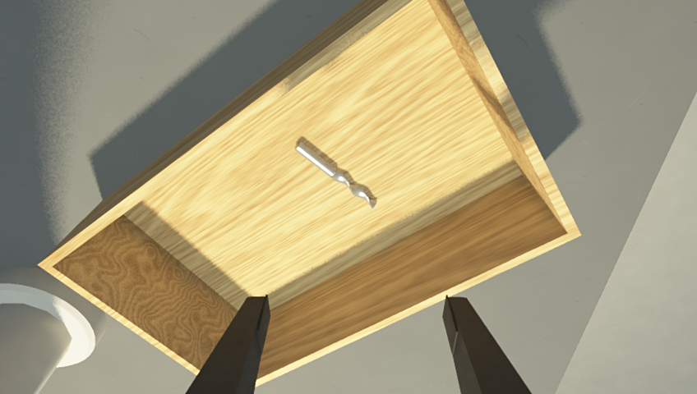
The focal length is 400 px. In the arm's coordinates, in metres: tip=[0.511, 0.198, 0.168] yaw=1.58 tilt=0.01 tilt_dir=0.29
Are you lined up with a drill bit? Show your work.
Drill bit: pixel (332, 171)
Going straight down, the gripper lands at: (353, 166)
Offset right in the picture ≈ -0.013 m
Offset up in the picture ≈ 0.000 m
Picture right, in the arm's axes = (cos(yaw), sin(yaw)) = (cos(1.58), sin(1.58)) = (-0.009, 1.000)
Picture up, in the arm's axes = (-sin(yaw), cos(yaw)) = (-1.000, -0.009)
Move = offset right · picture right + offset up · picture up = -0.013 · (-0.009, 1.000) + 0.000 · (-1.000, -0.009) = (0.000, -0.013) m
Target = tip + move = (0.511, 0.198) + (0.000, -0.013) = (0.511, 0.185) m
Length of the move = √(0.000² + (-0.013)²) = 0.013 m
Lined up (within 0.02 m)? 0.013 < 0.02, so yes
